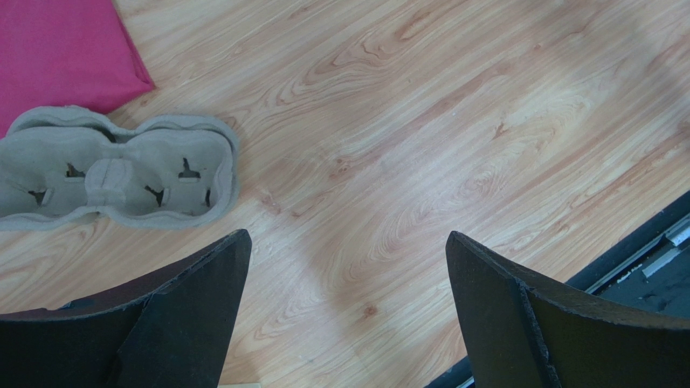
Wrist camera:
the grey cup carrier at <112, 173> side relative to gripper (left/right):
Left.
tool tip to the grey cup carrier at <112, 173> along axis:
128 millimetres.
